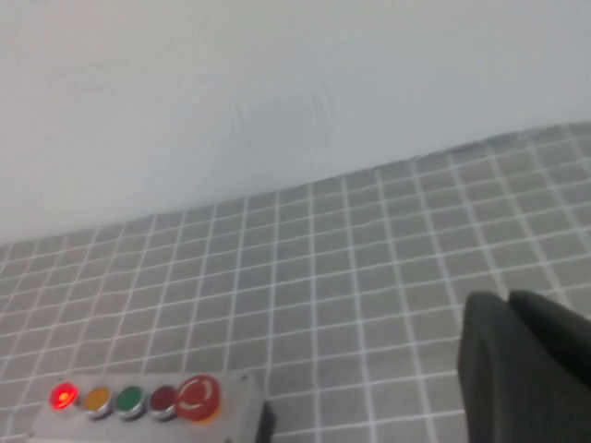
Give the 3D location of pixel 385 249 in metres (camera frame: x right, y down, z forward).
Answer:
(0.112, 0.025, 0.640)

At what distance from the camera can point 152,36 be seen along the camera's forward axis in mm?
666

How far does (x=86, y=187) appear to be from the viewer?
31.91 inches

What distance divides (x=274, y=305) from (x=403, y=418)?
0.649ft

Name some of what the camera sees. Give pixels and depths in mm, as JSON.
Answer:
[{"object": "mushroom stop button", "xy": [198, 395], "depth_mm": 441}]

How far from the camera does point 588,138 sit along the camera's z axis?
0.699 metres

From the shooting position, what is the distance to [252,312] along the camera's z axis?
0.618m

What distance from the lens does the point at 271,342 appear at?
1.891 ft

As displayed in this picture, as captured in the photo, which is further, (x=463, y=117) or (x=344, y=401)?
(x=463, y=117)

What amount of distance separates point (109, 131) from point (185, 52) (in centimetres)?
16.0

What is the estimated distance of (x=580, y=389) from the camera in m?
0.065

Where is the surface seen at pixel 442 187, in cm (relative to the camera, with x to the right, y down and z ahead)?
(19.4, -5.0, 70.1)

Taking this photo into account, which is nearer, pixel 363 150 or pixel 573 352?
pixel 573 352

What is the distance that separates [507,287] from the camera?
552 mm

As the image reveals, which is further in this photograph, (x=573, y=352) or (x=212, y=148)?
(x=212, y=148)

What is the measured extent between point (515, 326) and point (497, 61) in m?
0.663

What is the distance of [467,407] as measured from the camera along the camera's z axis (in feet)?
0.361

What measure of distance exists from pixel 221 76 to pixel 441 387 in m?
0.444
